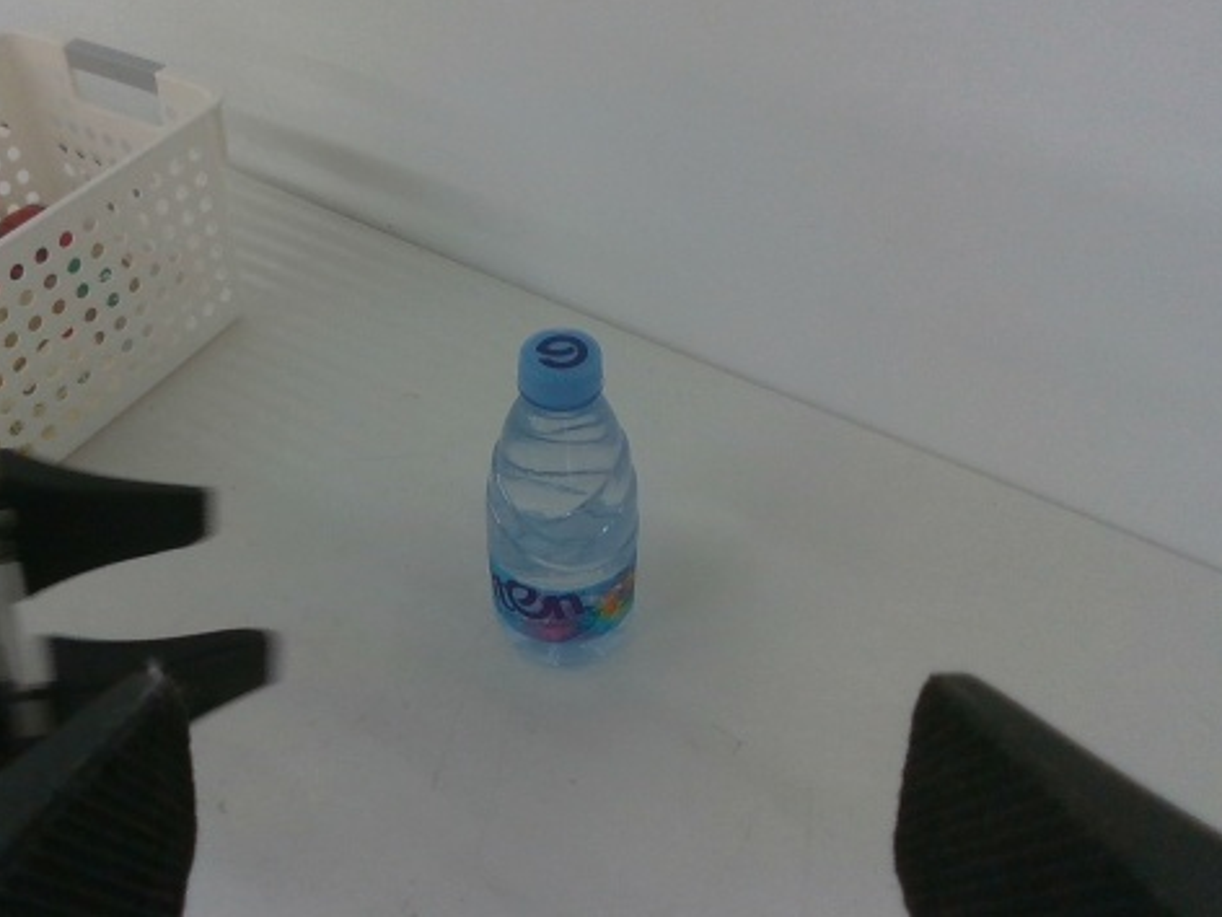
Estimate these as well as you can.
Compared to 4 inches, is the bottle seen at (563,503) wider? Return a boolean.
False

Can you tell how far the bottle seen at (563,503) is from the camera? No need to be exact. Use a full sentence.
Along the camera's viewing axis, the bottle seen at (563,503) is 46 centimeters out.

